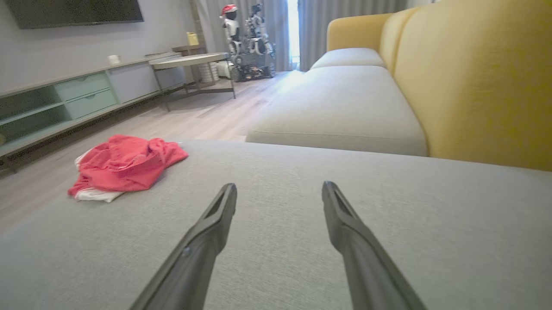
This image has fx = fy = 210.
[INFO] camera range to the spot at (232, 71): 334.0 cm
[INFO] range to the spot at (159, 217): 33.2 cm
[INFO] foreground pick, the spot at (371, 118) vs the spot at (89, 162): The spot at (89, 162)
